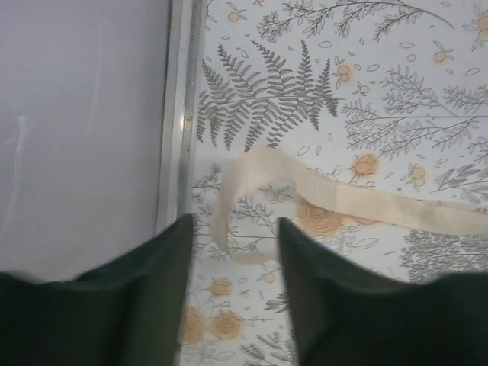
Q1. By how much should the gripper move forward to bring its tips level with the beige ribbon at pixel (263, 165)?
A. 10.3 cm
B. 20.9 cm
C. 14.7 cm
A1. A.

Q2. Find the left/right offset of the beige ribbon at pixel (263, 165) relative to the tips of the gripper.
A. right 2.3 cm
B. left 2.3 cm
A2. A.

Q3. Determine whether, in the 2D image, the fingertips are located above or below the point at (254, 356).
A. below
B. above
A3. B.

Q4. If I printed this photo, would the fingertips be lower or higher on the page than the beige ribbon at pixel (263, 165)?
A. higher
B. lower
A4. B.

